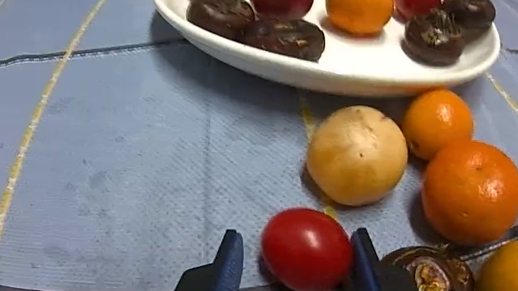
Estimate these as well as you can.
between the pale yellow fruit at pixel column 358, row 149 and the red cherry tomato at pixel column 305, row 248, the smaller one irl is the red cherry tomato.
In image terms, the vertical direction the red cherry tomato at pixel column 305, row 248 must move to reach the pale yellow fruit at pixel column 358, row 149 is up.
